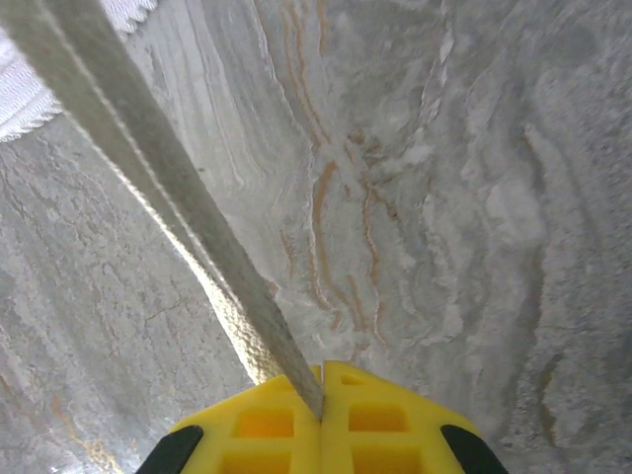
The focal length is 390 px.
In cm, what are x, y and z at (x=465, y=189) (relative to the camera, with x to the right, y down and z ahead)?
(4.8, -1.6, 12.4)

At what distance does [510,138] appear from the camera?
0.388 feet

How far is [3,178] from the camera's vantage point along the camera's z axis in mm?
143

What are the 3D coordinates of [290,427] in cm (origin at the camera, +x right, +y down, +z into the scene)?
(-0.5, 3.5, 7.2)

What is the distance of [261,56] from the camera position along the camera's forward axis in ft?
0.40

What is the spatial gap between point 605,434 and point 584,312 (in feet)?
0.17

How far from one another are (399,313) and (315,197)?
0.05 metres

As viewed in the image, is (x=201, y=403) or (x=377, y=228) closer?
(x=377, y=228)

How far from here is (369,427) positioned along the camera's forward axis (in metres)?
0.07

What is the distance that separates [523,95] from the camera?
11.5 centimetres

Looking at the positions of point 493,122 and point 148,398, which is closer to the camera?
point 493,122

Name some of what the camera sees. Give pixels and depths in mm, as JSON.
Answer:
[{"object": "shoe", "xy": [25, 99], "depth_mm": 117}]

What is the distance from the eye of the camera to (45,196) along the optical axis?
143 millimetres

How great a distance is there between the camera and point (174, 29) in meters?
0.12

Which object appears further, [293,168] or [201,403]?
[201,403]

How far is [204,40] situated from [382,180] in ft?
0.24

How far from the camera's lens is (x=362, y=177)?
127mm

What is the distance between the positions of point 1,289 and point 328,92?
0.506 feet
